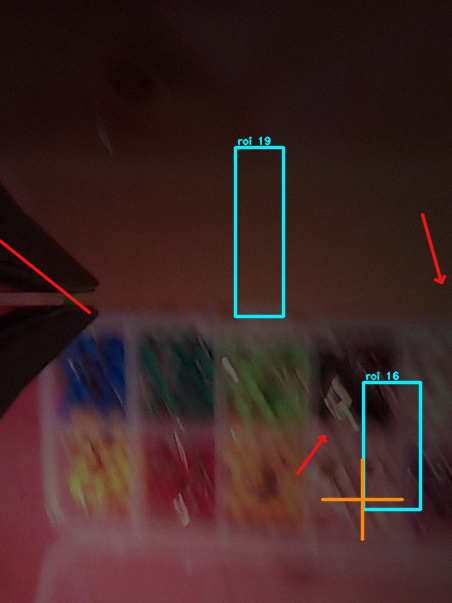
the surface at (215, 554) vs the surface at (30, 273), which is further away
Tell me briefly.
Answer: The surface at (215, 554) sits farther back.
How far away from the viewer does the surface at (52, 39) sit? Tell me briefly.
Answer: I'd estimate 16.7 centimetres.
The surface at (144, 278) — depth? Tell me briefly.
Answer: The surface at (144, 278) sits about 17.7 centimetres away.
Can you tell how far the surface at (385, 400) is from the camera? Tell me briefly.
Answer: It's 17.2 centimetres away.
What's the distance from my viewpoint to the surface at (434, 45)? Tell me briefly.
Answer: That's 16.2 centimetres.
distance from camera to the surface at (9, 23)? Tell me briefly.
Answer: The surface at (9, 23) sits about 16.7 centimetres away.
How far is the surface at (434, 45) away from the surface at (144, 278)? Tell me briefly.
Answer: It's about 10.5 centimetres.
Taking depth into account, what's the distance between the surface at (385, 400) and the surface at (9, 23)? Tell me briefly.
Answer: approx 15.5 centimetres
